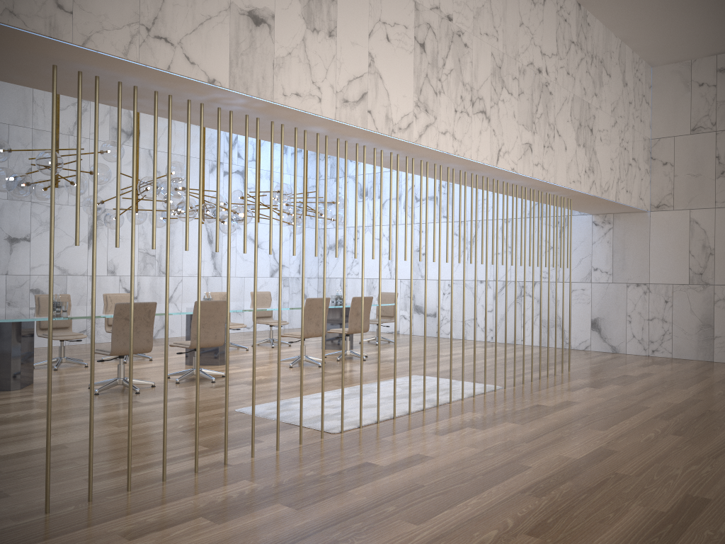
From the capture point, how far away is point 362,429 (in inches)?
212

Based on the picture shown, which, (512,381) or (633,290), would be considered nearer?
(512,381)

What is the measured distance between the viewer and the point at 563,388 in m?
7.54

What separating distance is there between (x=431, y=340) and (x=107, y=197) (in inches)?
272

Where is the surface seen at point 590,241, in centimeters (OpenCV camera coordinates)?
(419, -57, 1152)

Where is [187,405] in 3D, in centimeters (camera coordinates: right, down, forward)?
(-175, 133, 627)

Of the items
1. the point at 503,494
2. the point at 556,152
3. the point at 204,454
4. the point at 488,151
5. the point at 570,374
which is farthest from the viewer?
the point at 570,374

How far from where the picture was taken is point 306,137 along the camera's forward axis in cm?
490

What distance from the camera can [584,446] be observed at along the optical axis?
4.94 meters

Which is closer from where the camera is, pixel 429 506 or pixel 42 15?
pixel 42 15

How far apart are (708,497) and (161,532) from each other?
10.5 ft

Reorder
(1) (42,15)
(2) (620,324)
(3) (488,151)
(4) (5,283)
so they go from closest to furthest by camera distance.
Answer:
1. (1) (42,15)
2. (3) (488,151)
3. (4) (5,283)
4. (2) (620,324)

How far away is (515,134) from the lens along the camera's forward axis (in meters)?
7.02

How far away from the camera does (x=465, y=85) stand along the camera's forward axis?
6.20m

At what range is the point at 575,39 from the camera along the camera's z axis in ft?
27.2

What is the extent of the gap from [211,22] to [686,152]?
30.1ft

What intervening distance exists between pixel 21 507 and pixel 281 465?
5.19ft

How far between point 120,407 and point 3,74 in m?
3.45

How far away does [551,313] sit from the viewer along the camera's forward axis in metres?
12.0

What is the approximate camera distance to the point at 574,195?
887 cm

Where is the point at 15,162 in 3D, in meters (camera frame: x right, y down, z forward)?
(-5.81, -1.83, 10.51)

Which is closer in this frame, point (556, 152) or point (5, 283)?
point (556, 152)

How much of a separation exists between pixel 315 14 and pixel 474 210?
8.95 metres
